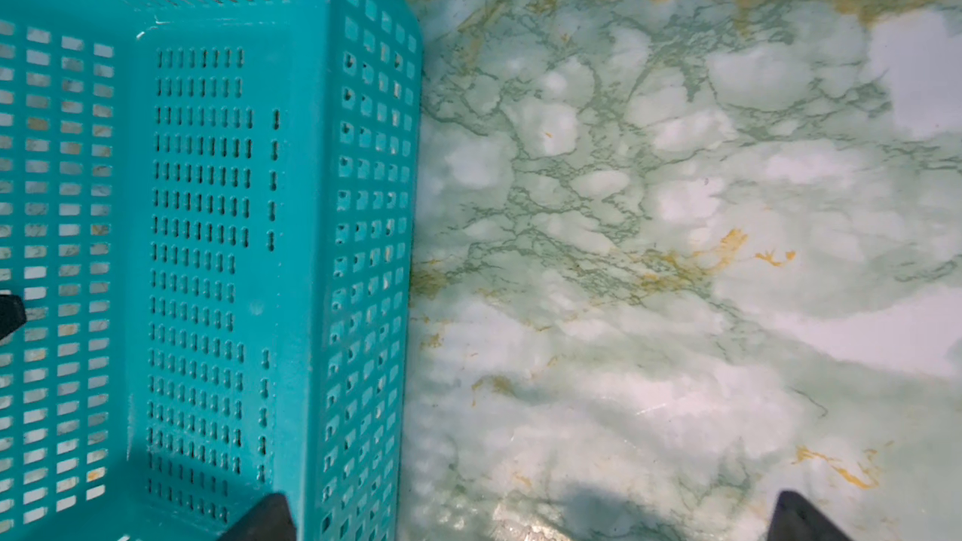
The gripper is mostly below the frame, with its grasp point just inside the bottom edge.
Q1. How far is the teal basket at (360, 183) from my fingertips, in millimetres? Reply in plain English.
A1. The distance from the fingertips to the teal basket at (360, 183) is 117 mm.

